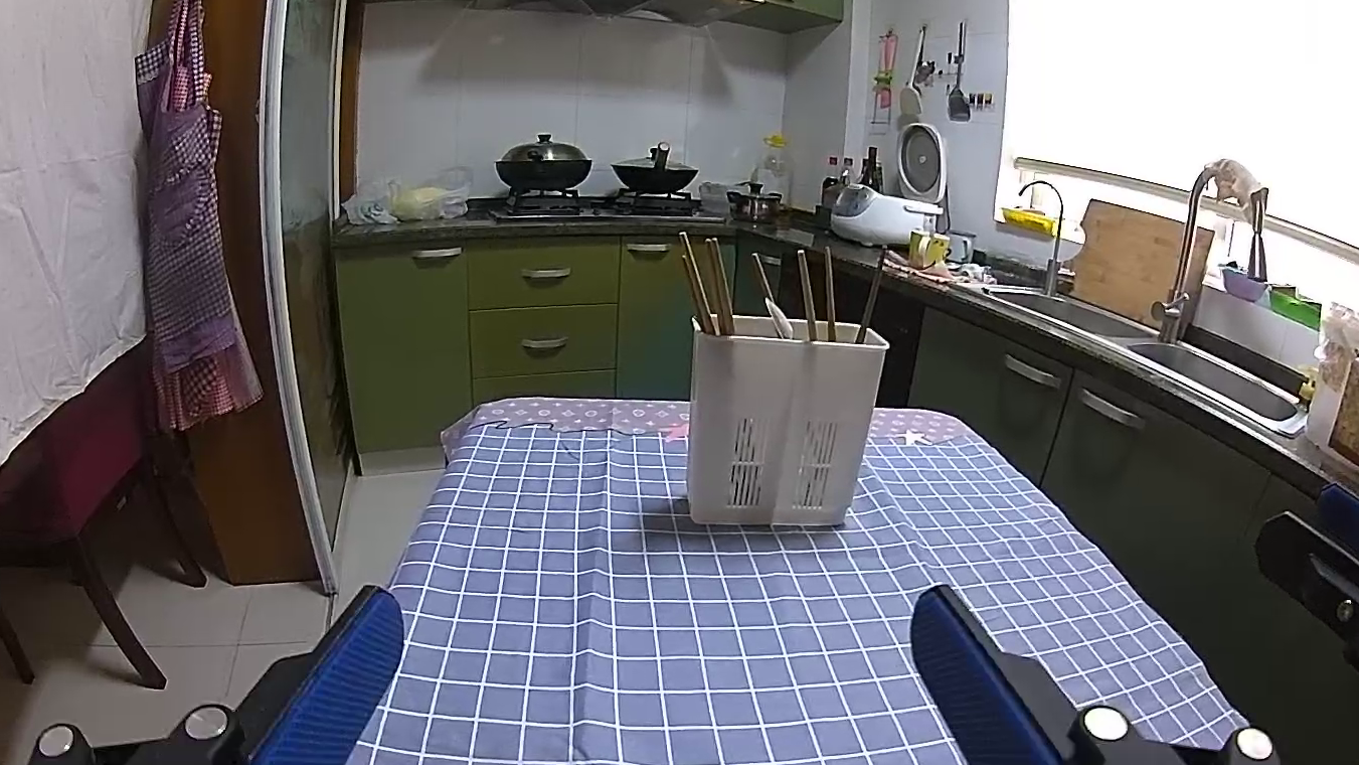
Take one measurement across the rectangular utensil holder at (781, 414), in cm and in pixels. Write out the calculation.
Real size ≈ 14.0 cm
Opposite edges: (690, 418), (868, 427)
Size in pixels = √((868 - 690)² + (427 - 418)²) = 178 px
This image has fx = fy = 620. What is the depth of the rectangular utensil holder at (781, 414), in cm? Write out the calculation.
Depth = focal length × real size / size in pixels = 620 × 14.0 / 178 = 48.8 cm
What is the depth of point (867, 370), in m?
0.44
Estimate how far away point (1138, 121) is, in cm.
108.1
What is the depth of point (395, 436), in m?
1.90
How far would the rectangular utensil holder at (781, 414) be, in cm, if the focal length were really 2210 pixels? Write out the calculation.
Depth = focal length × real size / size in pixels = 2210 × 14.0 / 178 = 173.8 cm
